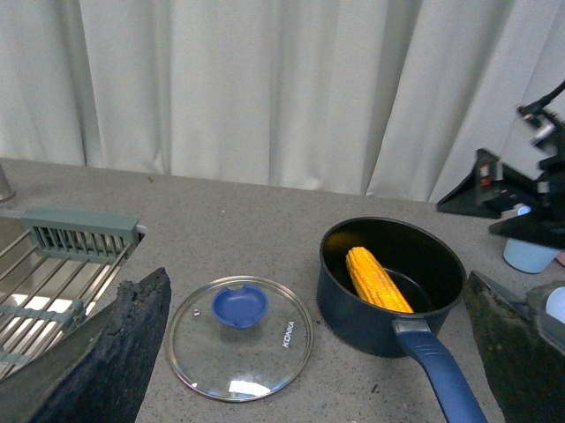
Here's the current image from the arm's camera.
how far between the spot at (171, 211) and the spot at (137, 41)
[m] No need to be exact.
0.29 metres
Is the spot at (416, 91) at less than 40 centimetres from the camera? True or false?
false
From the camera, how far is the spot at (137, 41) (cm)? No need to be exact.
59 centimetres
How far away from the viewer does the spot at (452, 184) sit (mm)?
677 millimetres
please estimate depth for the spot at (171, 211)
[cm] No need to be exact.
63 centimetres
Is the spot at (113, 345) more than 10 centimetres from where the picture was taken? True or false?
false
